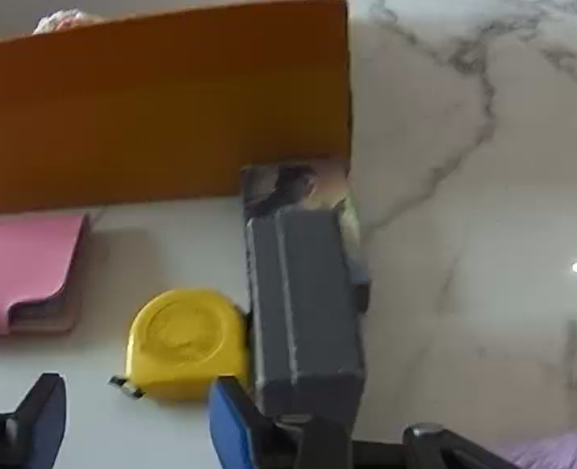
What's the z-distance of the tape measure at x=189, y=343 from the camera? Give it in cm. Approx. 26.2 centimeters
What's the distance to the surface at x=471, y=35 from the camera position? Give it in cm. Approx. 48.5 centimeters
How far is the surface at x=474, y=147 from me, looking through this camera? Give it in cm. Approx. 38.2 centimeters
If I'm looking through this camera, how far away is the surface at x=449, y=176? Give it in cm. Approx. 36.5 centimeters
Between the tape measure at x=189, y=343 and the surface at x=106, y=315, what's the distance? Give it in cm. Approx. 6.1 centimeters
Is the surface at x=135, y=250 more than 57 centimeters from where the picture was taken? No
